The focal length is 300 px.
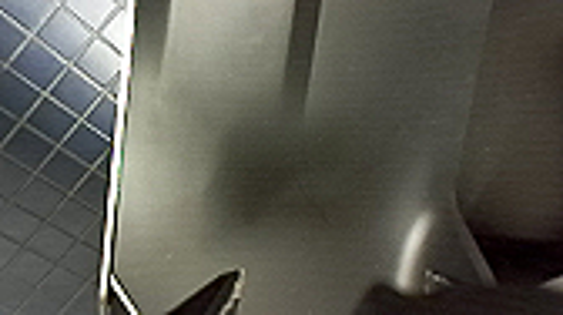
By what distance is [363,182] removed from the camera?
0.652 feet

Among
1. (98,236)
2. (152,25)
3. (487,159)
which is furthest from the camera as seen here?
(98,236)

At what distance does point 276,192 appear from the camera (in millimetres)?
186

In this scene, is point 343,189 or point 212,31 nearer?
point 212,31

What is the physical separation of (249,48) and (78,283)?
0.52m

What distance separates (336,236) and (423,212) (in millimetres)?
66

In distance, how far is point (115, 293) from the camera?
17.4cm

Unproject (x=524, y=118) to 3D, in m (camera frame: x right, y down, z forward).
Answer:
(0.220, -0.042, 0.265)

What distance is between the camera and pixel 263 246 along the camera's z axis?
0.19 metres

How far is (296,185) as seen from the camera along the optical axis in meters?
0.19

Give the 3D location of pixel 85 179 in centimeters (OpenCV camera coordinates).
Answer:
(-28.8, 2.0, 44.9)

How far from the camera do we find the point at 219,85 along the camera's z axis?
168mm

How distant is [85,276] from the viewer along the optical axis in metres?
0.49

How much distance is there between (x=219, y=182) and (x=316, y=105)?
7.5 cm

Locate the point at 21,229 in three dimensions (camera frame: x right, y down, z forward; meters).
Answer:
(-0.388, 0.097, 0.452)

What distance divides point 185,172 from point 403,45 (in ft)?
0.52

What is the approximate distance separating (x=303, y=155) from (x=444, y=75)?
0.11 metres

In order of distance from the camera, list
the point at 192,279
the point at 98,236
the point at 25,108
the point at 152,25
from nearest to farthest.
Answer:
the point at 152,25 < the point at 192,279 < the point at 25,108 < the point at 98,236

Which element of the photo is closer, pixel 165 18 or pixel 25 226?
pixel 165 18

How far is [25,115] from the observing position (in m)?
0.41

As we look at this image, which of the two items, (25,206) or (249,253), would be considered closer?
(249,253)

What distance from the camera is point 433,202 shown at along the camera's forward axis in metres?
0.21

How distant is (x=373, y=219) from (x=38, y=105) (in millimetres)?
457
